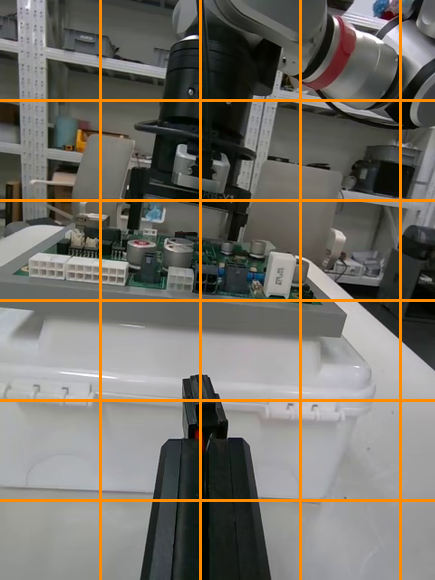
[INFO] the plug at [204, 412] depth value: 4.6 inches
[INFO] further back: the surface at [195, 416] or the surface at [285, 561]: the surface at [285, 561]
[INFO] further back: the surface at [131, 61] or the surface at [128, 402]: the surface at [131, 61]
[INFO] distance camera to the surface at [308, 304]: 8.1 inches
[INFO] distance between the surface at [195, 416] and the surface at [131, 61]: 107.6 inches
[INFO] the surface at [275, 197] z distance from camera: 78.9 inches
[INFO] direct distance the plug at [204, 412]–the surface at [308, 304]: 4.4 inches
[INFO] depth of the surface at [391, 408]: 14.8 inches
